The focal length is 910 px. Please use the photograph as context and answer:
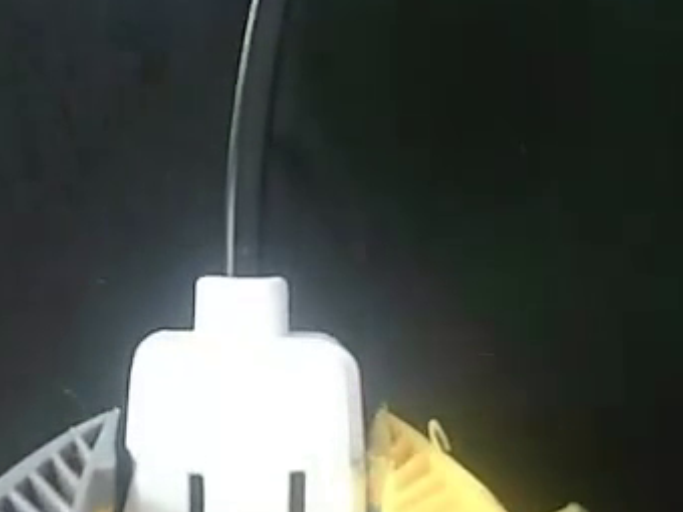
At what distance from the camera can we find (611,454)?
226 millimetres

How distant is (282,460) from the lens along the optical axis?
12.3 cm

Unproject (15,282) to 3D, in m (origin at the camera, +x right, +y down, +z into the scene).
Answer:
(-0.078, 0.006, 0.212)

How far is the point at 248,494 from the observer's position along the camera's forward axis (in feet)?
0.401

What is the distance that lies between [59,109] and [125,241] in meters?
0.034

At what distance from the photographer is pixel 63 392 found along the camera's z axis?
0.217 meters

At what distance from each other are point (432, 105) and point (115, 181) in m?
0.074

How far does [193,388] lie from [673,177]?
135mm

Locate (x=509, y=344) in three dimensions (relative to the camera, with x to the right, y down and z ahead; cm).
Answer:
(3.9, 2.1, 22.0)

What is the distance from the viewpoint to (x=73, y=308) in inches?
8.41

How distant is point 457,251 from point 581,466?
61 mm

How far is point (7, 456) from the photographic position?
0.719ft

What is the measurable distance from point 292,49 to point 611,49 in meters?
0.069

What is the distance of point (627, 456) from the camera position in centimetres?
22.6

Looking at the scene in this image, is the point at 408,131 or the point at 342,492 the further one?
the point at 408,131

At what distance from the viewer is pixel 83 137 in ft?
0.680

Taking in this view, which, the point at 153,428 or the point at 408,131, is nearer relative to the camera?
the point at 153,428

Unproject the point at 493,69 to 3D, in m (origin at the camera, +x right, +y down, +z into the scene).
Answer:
(0.033, -0.041, 0.209)

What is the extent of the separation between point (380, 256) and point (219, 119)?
0.160 feet

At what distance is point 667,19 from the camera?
209mm

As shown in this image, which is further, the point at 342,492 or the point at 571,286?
the point at 571,286
